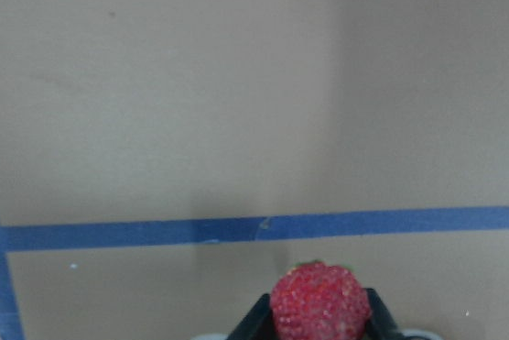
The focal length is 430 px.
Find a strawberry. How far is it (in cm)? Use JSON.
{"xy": [319, 306], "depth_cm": 12.2}
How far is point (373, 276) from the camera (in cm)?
17.4
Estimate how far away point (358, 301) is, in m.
0.127
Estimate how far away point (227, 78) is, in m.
0.144
